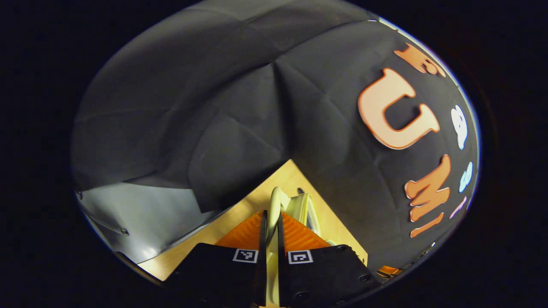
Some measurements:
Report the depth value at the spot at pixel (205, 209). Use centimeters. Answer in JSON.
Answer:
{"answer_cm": 89.4}
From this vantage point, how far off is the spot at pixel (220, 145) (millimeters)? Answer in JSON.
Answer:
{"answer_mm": 668}
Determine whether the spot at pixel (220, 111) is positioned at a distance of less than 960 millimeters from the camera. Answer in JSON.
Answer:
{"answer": true}
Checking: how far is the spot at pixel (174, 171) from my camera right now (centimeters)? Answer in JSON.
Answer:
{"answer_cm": 66.5}
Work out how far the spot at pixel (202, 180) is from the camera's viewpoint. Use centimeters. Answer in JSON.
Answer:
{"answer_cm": 74.6}
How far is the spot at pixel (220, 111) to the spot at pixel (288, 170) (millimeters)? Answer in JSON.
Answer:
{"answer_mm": 444}
